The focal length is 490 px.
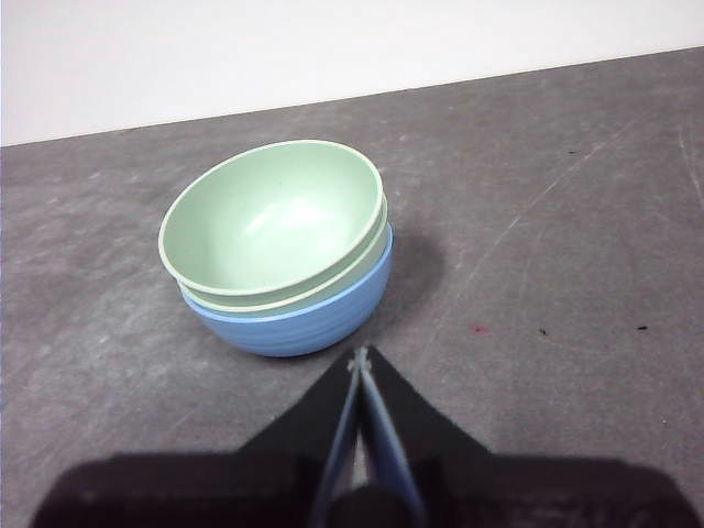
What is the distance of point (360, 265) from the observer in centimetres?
27.3

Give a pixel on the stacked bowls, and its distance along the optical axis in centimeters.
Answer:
(281, 253), 37.6 centimeters

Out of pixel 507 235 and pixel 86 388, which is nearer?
pixel 86 388

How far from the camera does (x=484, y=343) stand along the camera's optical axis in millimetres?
295

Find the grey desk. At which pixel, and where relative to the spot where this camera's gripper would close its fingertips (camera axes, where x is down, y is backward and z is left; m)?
(572,220), offset (-0.058, -0.246, -0.162)

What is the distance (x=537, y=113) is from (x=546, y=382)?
390mm

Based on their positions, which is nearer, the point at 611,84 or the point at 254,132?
the point at 611,84

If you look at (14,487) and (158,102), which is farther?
(158,102)

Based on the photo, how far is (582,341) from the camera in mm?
282

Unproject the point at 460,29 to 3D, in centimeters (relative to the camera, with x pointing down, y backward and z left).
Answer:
(-31.0, -66.1, -13.2)

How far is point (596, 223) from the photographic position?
0.370 m

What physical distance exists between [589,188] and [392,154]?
0.702 ft

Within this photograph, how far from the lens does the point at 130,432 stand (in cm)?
28.8

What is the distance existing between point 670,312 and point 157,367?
0.318 metres

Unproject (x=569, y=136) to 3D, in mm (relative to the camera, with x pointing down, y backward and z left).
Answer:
(-126, -498, -208)

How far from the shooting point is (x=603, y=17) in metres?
0.628

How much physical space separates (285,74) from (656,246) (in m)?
0.566

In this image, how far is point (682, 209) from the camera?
0.366 meters

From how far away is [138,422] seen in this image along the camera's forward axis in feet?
0.964
